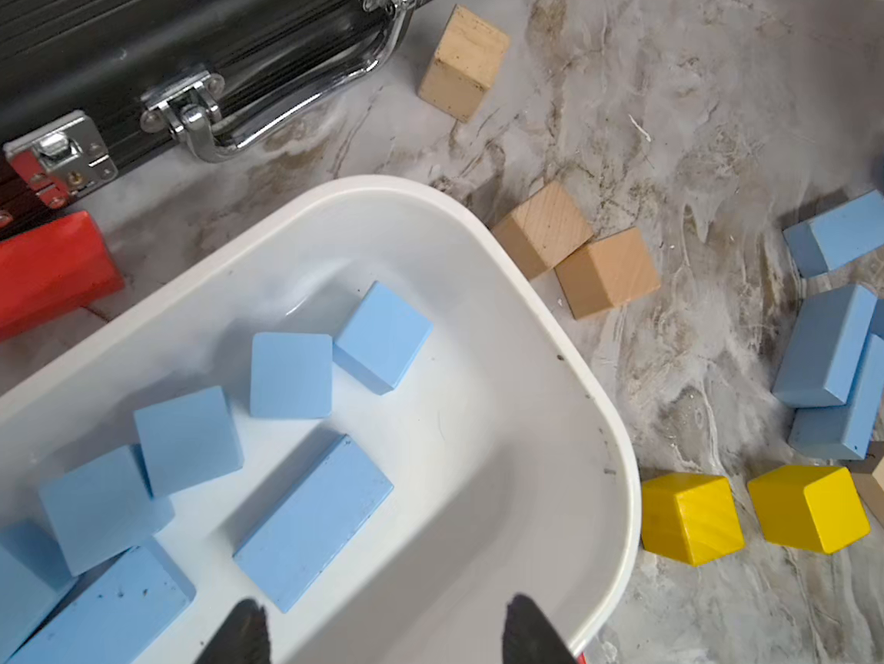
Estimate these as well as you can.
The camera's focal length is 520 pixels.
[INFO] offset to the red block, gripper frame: left: 5.5in / up: 0.6in / forward: 4.5in
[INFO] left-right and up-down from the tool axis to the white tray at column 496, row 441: right: 1.9in / down: 2.5in
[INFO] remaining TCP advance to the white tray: 5.0in
